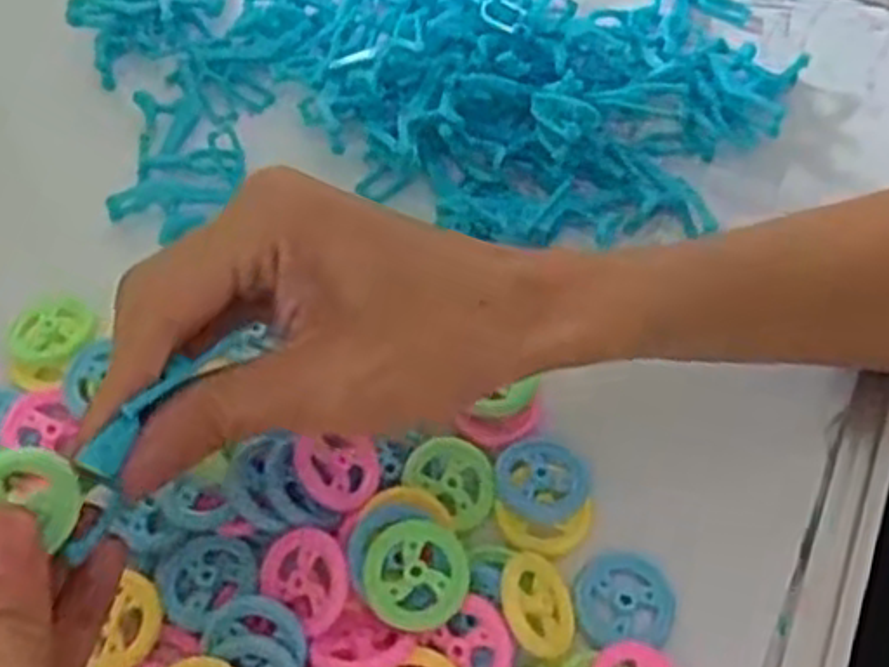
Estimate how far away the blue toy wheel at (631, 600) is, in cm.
32.1
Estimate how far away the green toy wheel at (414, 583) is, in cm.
30.7
